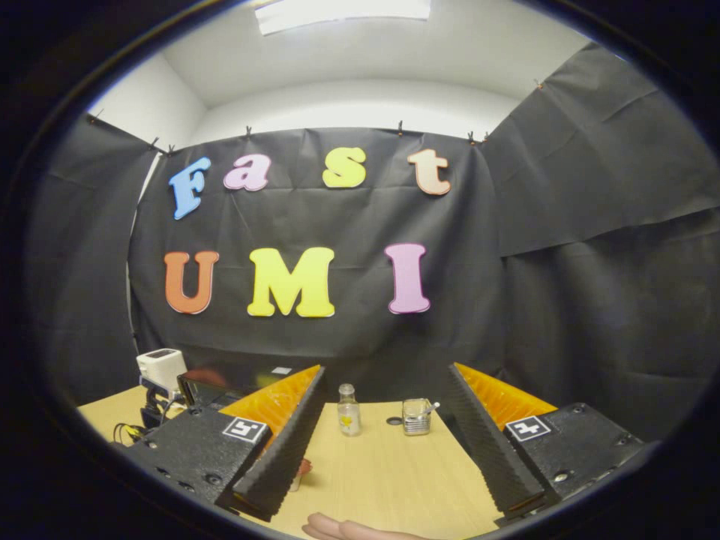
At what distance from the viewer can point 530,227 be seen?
0.708m

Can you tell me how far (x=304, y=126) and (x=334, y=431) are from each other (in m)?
1.605

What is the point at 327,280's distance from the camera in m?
0.913

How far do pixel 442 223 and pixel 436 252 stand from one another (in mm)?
140

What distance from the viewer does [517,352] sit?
722mm

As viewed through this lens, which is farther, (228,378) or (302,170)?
(302,170)

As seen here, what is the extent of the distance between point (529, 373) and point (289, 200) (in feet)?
4.006

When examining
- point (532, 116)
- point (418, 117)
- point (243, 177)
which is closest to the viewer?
point (532, 116)

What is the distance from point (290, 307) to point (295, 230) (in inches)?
13.61

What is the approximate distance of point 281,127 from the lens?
44.23 inches

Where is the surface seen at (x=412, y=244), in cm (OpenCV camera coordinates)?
(20.4, -11.6, 93.0)

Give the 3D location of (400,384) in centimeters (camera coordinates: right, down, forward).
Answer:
(14.8, 51.0, 84.0)

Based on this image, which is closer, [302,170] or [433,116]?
[302,170]

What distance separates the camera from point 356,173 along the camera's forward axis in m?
0.989

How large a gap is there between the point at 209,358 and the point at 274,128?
138.4 cm

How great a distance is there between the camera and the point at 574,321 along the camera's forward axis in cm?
48.1

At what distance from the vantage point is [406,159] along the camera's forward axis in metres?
1.006

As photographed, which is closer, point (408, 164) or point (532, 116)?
point (532, 116)

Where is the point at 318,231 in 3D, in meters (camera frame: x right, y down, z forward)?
(-0.168, -0.175, 0.945)

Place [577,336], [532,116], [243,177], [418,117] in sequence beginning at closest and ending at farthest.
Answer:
1. [577,336]
2. [532,116]
3. [243,177]
4. [418,117]

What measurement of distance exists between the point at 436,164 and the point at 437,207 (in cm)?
26.4

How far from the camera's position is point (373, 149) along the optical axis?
101.8cm

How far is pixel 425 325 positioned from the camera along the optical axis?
879 millimetres
